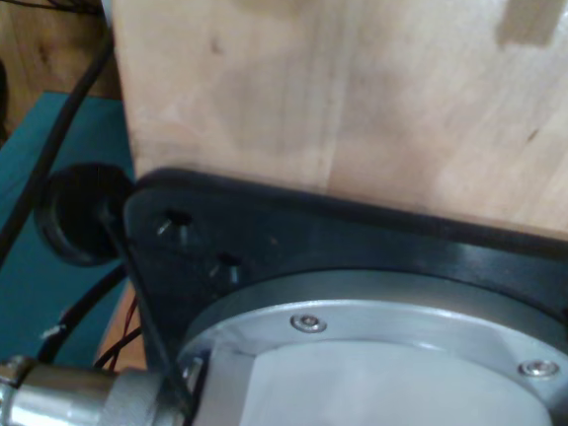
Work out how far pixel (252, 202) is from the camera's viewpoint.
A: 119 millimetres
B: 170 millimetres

A

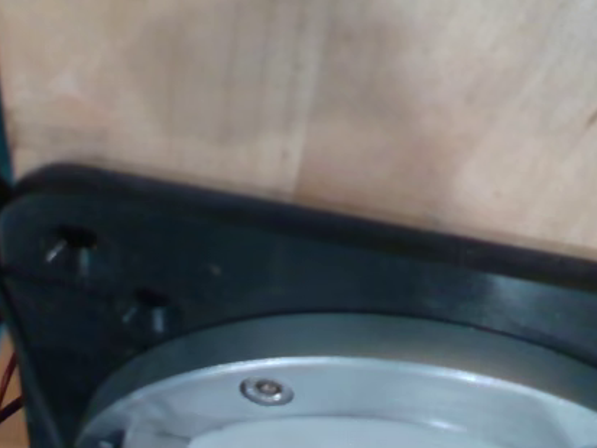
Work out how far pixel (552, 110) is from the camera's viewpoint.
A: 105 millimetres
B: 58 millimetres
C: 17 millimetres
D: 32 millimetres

A

